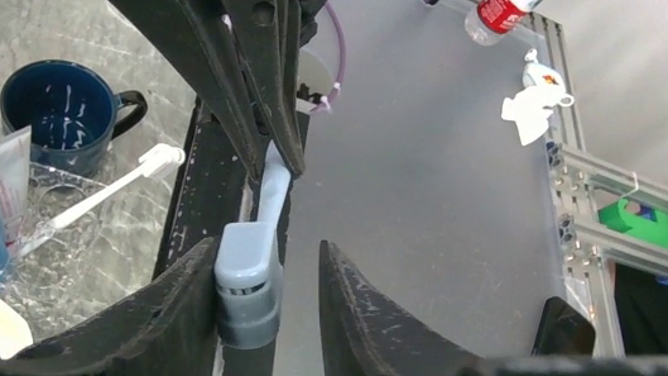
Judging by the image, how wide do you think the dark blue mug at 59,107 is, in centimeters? approx. 9.3 cm
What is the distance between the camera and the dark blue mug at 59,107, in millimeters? approx. 501 mm
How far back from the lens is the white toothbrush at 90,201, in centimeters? approx. 41.7 cm
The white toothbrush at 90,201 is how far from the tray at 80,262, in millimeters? approx. 92 mm
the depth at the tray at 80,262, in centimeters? approx. 48.3 cm
